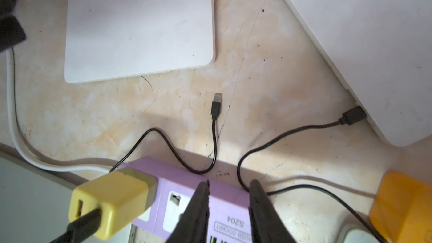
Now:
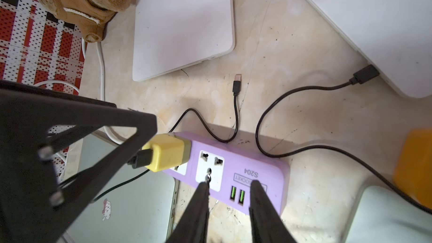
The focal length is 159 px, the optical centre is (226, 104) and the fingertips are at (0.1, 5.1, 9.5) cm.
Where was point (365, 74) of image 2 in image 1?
[354, 115]
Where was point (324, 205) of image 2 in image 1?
out of view
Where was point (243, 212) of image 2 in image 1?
out of view
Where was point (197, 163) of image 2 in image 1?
[165, 207]
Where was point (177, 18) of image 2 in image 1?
[137, 7]
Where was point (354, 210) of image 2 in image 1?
out of view
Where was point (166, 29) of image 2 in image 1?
[119, 19]
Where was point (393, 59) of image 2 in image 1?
[381, 106]
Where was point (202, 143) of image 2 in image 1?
[172, 182]
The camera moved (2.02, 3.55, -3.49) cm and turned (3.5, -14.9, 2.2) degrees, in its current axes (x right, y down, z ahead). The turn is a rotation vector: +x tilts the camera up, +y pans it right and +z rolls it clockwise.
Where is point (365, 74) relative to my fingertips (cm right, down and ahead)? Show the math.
Same point in image 1: (354, 115)
Lens distortion: small
Corrected for the turn = (354, 115) rotated by (-3.5, 14.9, -2.2) degrees = (445, 122)
Disparity in x = 445 - 365 = 80 px
Pixels from centre = 445 - 226 = 219 px
Depth = (focal length * move right - pixels from centre * move ahead) / disparity = (159 * 2.02 - 219 * (-3.49)) / 80 = (321.18 - (-764.31)) / 80 = 1085.49 / 80 = 13.6 cm
Right of the camera = (x - centre x) * depth / focal length = (365 - 226) * 13.6 / 159 = 11.9 cm
Down from the camera = (y - centre y) * depth / focal length = (74 - 104) * 13.6 / 159 = -2.6 cm
Offset = (right, down, depth) - fingertips = (11.9, -2.6, 13.6) - (0.1, 5.1, 9.5) = (11.8, -7.7, 4.1) cm
Between the fingers? no
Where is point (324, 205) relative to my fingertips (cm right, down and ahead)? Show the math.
Same point in image 1: out of view, so can't triangulate
Depth by eye: about 14.8 cm
Right of the camera: about 9.1 cm
Down from the camera: about 8.8 cm
Offset = (right, down, depth) - fingertips = (9.1, 8.8, 14.8) - (0.1, 5.1, 9.5) = (9.0, 3.7, 5.3) cm
Between the fingers? no
